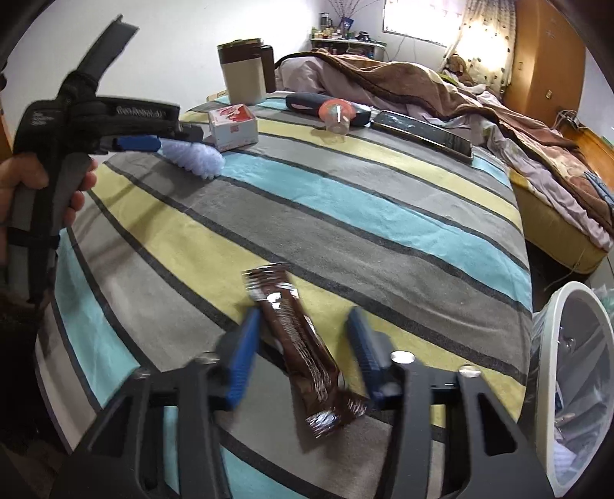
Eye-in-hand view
Input: Quick one: depth of the wrapper? Use m. Just the number.
Output: 0.110
Input: Find the distance between the point at (250, 399) and the camera. Use m. Just the number.
Output: 0.102
